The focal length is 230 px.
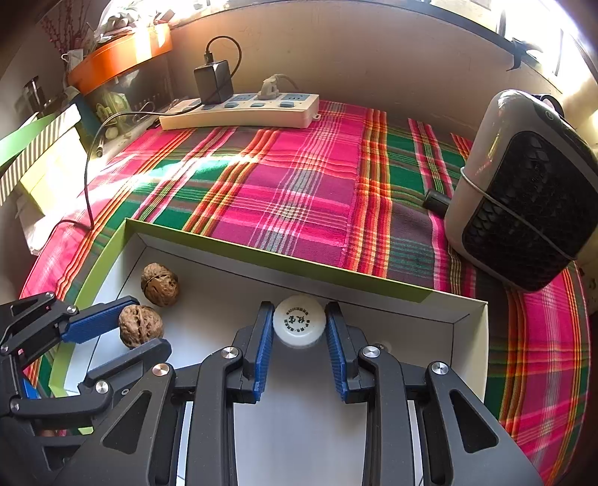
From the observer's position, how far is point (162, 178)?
21.6 centimetres

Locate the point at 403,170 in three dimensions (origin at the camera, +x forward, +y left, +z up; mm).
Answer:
(209, -110, 83)

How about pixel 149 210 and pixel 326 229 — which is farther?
pixel 149 210

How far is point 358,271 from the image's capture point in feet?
0.478

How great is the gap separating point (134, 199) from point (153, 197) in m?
0.029

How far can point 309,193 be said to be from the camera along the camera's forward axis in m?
0.188

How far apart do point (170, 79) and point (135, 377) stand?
587 mm

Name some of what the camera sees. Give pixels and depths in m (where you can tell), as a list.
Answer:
- black charger (214, 81): 0.242 m
- small heater (523, 194)
- small white round cap (298, 326): 0.108 m
- power strip (239, 110): 0.255 m

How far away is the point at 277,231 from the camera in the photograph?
0.165 meters

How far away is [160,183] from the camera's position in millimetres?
212

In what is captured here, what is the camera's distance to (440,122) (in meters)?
0.297

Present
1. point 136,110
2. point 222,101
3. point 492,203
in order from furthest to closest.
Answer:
point 136,110 → point 222,101 → point 492,203

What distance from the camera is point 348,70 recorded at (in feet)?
0.976

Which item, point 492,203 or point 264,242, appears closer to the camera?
point 492,203

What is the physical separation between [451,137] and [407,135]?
95 mm

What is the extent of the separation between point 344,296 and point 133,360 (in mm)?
118

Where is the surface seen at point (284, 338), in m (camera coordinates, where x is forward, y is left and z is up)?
(0.105, 0.006, -0.042)

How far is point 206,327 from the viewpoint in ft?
0.414
